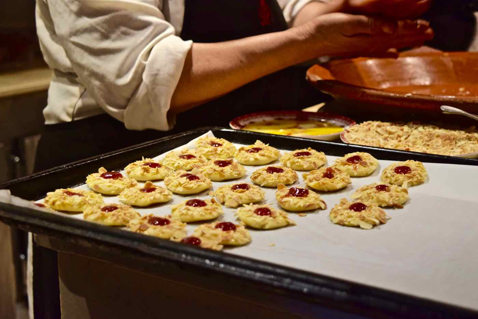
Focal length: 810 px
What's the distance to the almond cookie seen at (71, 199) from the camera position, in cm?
86.0 cm.
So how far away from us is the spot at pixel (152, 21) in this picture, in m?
I'd estimate 1.140 m.
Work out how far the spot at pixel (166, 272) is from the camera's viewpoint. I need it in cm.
The spot at pixel (166, 272) sits about 72.2 cm away.
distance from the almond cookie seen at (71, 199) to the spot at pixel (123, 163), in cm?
My estimate is 13.0 cm.
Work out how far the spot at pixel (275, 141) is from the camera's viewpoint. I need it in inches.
The camera is 41.4 in from the spot at pixel (275, 141).
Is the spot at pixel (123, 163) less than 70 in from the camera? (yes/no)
Yes.
